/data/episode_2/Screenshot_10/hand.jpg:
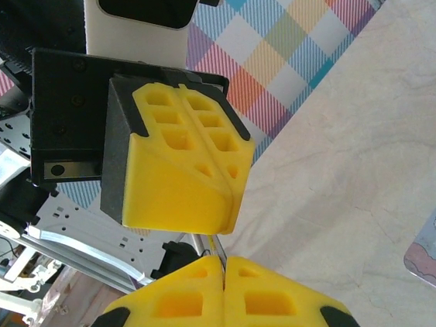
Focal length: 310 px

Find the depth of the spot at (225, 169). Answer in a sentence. Its depth is about 10.3 centimetres.
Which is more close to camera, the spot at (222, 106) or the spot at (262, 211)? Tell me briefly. Closer: the spot at (222, 106)
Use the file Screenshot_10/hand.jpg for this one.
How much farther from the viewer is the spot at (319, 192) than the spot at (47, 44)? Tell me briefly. By about 33.4 centimetres.
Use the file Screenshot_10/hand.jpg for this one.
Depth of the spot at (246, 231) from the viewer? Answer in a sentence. It's 61.8 centimetres away.
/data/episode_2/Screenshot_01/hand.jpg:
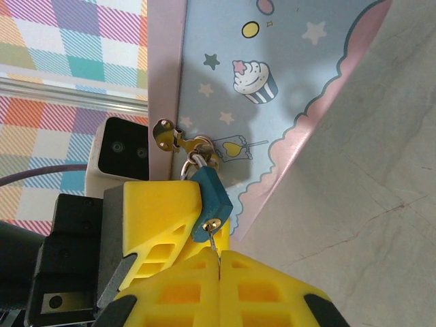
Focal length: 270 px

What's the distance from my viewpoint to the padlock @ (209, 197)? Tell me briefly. About 11.1 centimetres from the camera.
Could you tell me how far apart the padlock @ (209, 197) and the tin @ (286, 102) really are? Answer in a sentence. My estimate is 4.9 centimetres.
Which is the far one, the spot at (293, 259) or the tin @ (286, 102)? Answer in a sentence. The spot at (293, 259) is farther.
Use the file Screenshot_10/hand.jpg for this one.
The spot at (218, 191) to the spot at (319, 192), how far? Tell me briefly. roughly 45.6 centimetres
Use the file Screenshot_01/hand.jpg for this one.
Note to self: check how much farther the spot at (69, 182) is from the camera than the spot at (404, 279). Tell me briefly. About 60.5 centimetres further away.
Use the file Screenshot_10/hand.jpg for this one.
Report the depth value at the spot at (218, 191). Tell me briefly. Estimated at 9.4 centimetres.
